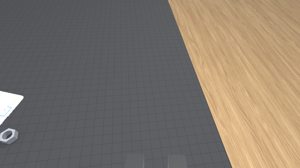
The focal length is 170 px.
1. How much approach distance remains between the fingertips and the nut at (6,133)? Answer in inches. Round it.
Estimated 2 in.
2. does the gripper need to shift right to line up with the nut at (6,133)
no
